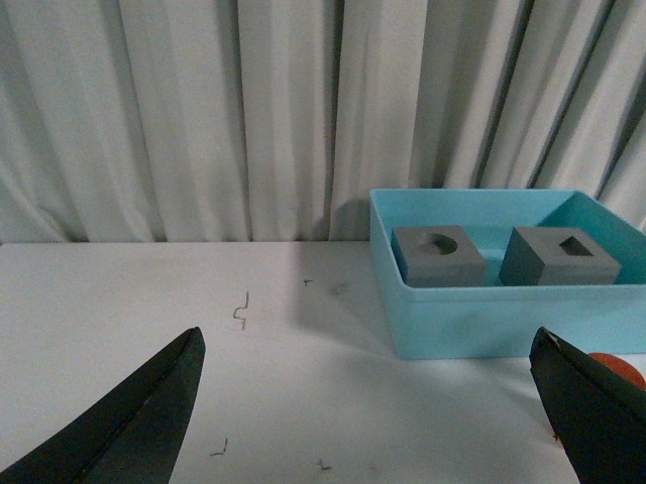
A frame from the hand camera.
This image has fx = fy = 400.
Compute the depth of the box at (486, 317) in camera coordinates. Give it in centimetres.

40.0

So how far away from us is pixel (601, 401) in this picture (centimetres)?

7.8

Is pixel (530, 14) more remote from the camera than pixel (113, 207)? Write 1 for yes and 0 for no.

0

how about pixel (218, 384), is it farther than 19 centimeters from the camera
Write 1 for yes and 0 for no.

1

What's the 3D distance the box at (486, 317) to pixel (218, 384) (centimetres)?

27.7

Pixel (330, 160): less than 25 centimeters from camera? Write 1 for yes and 0 for no.

0

Work out how far pixel (190, 185) is from the camera's viewpoint. Give it in centimetres.

57.3

